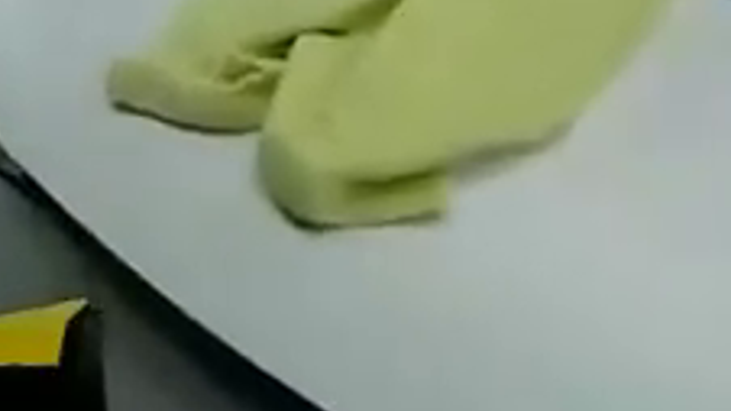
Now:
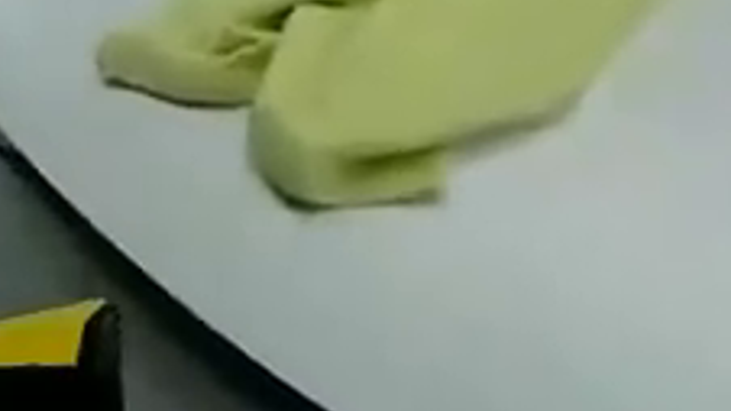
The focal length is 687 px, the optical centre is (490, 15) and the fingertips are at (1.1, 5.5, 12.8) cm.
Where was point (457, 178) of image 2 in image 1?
[459, 199]
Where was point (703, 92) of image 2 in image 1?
[693, 115]
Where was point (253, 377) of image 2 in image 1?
[257, 383]
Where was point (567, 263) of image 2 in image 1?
[565, 279]
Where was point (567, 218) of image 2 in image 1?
[565, 236]
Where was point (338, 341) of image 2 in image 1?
[345, 352]
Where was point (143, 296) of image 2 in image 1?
[149, 307]
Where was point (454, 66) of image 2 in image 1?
[454, 92]
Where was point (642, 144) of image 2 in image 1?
[635, 165]
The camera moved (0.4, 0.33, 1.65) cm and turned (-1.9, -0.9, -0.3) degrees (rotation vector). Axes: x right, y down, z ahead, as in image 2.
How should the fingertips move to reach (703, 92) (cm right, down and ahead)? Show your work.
Match in image 1: (693, 115)
Lens distortion: small
Corrected for the turn = (693, 115) rotated by (1.9, 0.9, 0.3) degrees = (703, 93)
Shift in y = 93 - 92 = 1 px, too small to triangulate
Depth: about 30.9 cm
Right of the camera: about 9.9 cm
Down from the camera: about 3.6 cm
Offset = (right, down, depth) - fingertips = (9.9, 3.6, 30.9) - (1.1, 5.5, 12.8) = (8.8, -1.9, 18.1) cm
Would the fingertips close on that exact spot? no
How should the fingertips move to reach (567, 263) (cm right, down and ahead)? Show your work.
Match in image 1: (565, 279)
Lens distortion: too large to triangulate
Depth: about 26.0 cm
Right of the camera: about 3.1 cm
Down from the camera: about 9.9 cm
Offset = (right, down, depth) - fingertips = (3.1, 9.9, 26.0) - (1.1, 5.5, 12.8) = (2.0, 4.4, 13.2) cm
Would the fingertips close on that exact spot? no
